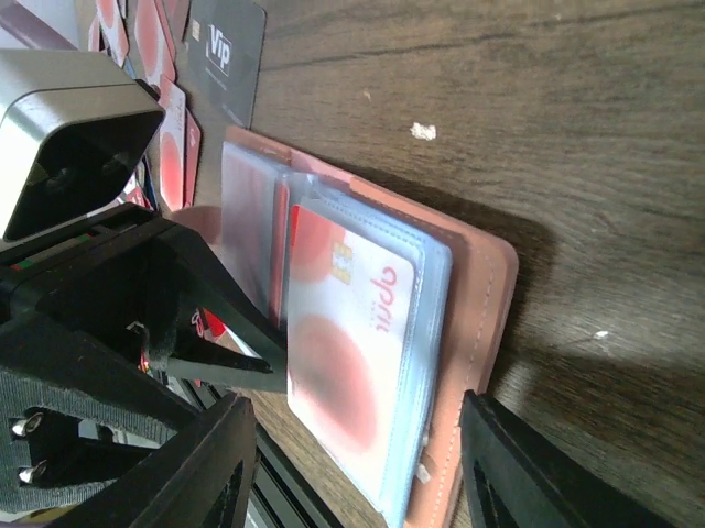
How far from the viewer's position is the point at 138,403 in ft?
0.380

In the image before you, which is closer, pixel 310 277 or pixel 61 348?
pixel 61 348

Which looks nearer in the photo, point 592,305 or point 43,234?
point 592,305

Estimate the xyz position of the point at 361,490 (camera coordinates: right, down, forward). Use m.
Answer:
(0.004, 0.072, 0.136)

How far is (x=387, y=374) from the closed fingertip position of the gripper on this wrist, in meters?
0.022

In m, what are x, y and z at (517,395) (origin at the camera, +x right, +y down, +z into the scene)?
(0.038, 0.030, 0.098)

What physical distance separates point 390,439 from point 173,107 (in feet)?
0.793

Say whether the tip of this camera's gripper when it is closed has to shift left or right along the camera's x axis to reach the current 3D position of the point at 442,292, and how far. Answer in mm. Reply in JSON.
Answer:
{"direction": "right", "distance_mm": 19}

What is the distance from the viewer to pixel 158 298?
173 millimetres

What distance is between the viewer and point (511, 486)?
7.1cm

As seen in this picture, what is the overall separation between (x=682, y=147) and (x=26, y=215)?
0.494ft

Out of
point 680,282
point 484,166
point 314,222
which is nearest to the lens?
point 680,282

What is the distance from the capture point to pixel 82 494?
130 mm

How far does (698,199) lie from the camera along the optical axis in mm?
66

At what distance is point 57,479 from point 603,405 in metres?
0.152

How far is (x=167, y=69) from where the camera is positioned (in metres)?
0.267

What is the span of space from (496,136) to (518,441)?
6.1 centimetres

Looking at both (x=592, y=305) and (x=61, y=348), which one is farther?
(x=61, y=348)

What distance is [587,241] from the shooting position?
0.264ft

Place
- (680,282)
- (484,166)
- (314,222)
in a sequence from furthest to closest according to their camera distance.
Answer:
(314,222) → (484,166) → (680,282)

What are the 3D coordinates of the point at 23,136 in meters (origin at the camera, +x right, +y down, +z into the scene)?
(-0.077, -0.030, 0.100)

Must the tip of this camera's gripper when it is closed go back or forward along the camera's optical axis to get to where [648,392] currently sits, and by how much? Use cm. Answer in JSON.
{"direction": "back", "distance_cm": 1.9}

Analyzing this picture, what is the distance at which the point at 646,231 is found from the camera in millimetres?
72

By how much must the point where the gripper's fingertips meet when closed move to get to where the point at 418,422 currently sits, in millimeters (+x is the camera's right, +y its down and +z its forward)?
(16, 6, 14)

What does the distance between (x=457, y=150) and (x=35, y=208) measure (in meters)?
0.115

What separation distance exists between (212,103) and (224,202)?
0.060 m

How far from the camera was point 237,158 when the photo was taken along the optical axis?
7.09 inches
